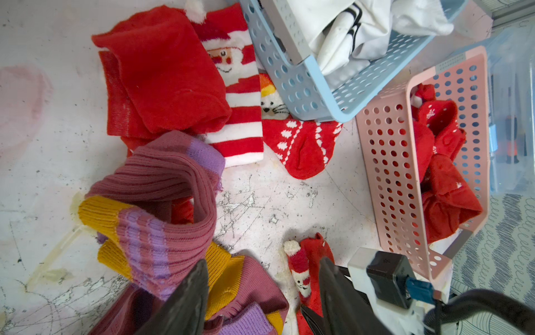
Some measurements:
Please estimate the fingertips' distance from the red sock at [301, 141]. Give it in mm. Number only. 171
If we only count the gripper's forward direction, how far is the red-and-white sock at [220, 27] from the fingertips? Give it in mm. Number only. 166
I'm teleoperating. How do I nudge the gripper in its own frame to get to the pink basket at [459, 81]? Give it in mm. 336 right, 59 up and 282 forward
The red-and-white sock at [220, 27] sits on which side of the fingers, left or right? left
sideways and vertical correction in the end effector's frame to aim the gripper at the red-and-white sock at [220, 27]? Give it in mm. 44 left and 117 up
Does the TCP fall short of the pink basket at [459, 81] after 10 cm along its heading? Yep
